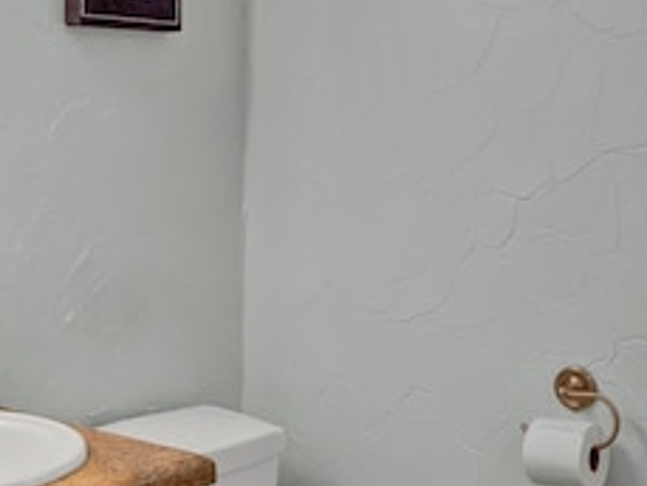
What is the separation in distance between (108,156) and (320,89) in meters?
0.48

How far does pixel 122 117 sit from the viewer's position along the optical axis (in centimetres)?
256

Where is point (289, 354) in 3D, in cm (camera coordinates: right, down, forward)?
(-7, 23, 284)

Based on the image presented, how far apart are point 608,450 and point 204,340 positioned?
826 mm

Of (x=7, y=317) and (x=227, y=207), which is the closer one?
(x=7, y=317)

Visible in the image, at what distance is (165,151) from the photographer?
267 centimetres

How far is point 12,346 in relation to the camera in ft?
7.82

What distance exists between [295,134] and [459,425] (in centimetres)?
66

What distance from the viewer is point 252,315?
2888 mm

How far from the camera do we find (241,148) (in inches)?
112

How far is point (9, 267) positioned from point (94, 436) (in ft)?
1.52

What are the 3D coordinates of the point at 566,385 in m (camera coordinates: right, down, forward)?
(0.42, 0.25, 2.48)

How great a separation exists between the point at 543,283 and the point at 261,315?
642 millimetres

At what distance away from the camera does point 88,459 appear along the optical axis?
1.87 meters

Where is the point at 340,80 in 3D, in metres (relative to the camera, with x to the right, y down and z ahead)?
(0.03, -0.33, 2.72)

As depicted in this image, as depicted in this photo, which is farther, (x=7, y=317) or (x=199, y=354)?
(x=199, y=354)

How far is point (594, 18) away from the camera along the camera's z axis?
2.42 metres

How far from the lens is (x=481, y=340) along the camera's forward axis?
2.59m

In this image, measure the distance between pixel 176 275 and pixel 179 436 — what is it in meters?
0.36

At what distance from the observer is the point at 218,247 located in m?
2.82
